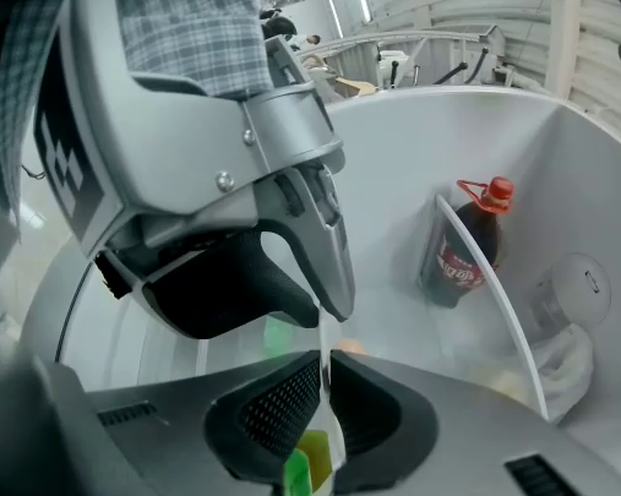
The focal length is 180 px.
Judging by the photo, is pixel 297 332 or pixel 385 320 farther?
pixel 297 332

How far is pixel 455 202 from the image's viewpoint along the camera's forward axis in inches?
9.75

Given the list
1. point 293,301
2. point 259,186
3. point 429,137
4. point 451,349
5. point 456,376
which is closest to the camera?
point 259,186

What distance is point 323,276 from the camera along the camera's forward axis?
0.383ft

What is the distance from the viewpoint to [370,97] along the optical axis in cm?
15.8

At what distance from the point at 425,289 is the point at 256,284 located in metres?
0.425

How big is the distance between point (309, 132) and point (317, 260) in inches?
2.82

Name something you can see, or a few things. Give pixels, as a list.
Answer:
- red cap (497,189)

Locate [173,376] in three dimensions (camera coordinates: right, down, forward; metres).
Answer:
(-0.183, 0.162, 0.180)

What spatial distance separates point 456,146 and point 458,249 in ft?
0.464

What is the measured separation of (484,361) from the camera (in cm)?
22.1

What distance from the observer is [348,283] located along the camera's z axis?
125mm

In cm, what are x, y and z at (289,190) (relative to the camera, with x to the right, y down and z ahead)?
(-1.1, -3.1, 9.9)

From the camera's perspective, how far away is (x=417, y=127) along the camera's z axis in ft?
0.561

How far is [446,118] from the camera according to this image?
0.516ft

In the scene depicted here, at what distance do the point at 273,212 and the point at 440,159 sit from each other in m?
0.230

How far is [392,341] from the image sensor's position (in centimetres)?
37.8
